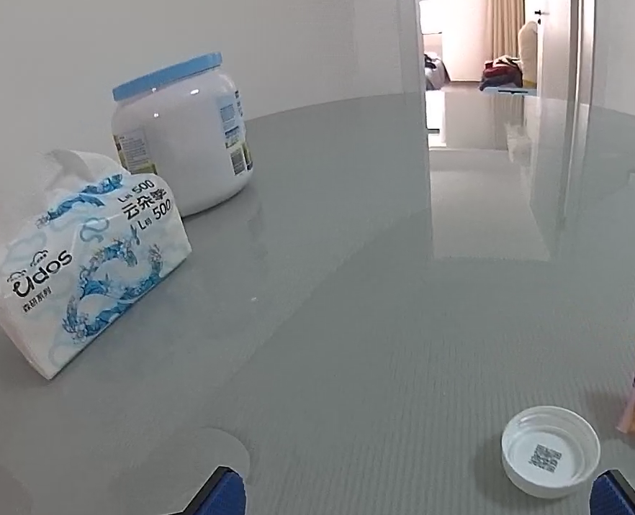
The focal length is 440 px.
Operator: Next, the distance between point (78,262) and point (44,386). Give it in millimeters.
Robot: 90
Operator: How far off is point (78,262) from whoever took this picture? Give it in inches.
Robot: 10.9
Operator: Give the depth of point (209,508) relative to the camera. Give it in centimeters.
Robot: 9.1
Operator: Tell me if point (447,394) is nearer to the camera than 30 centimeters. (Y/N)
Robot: Y
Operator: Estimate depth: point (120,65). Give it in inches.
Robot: 24.6
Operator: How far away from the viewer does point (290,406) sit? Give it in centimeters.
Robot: 20.7
